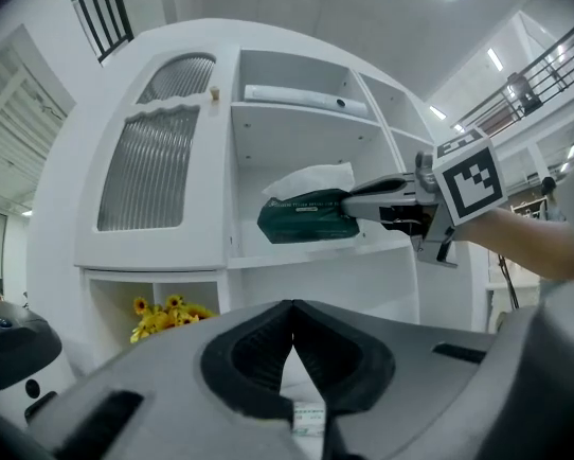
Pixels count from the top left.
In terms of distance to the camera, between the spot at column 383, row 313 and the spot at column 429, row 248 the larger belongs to the spot at column 383, row 313.
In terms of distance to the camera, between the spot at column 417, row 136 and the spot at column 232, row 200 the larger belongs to the spot at column 417, row 136.
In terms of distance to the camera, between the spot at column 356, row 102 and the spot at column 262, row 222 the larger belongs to the spot at column 356, row 102.
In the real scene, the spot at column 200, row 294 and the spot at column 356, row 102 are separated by 67.5 centimeters, point to point.
